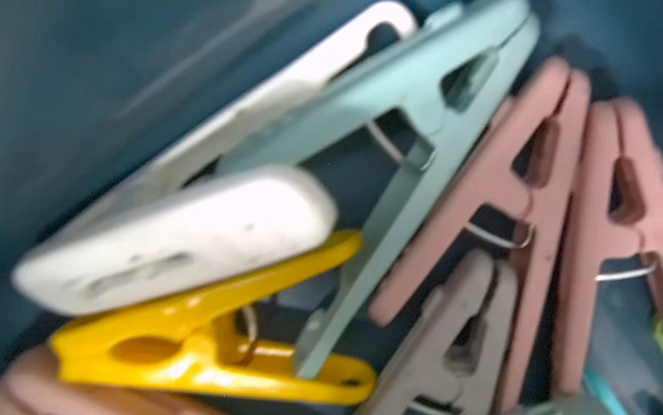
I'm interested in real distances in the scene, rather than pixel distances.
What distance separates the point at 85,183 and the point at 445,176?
59mm

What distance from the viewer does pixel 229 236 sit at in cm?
7.4

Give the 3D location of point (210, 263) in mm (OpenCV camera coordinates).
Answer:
(-17, 8, 79)

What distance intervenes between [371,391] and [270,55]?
0.06 meters

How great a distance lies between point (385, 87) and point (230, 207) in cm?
2.9

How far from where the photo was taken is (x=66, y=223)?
0.09 meters

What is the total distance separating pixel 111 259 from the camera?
0.266 ft

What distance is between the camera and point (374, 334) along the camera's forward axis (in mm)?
94

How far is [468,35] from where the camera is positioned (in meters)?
0.07

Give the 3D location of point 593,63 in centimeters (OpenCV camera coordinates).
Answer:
(4.9, -2.5, 7.8)

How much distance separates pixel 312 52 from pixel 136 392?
0.07 m

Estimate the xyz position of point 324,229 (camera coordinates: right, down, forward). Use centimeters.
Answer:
(0.0, 0.3, 7.1)

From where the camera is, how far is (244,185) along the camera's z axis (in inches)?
2.70

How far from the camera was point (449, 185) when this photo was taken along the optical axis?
8.1cm

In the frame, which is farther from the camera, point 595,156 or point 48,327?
point 48,327

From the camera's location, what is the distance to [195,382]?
0.09 metres

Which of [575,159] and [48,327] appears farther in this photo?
[48,327]

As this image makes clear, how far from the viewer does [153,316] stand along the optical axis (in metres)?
0.09

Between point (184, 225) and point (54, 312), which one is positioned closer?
point (184, 225)
